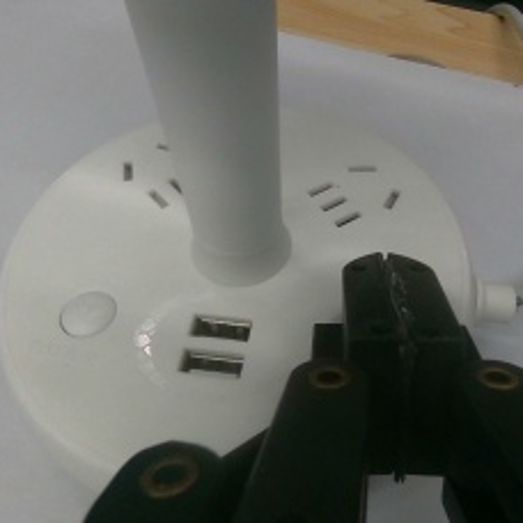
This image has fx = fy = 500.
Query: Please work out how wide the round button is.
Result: 1.3 centimetres.
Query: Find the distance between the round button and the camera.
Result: 11.3 centimetres.
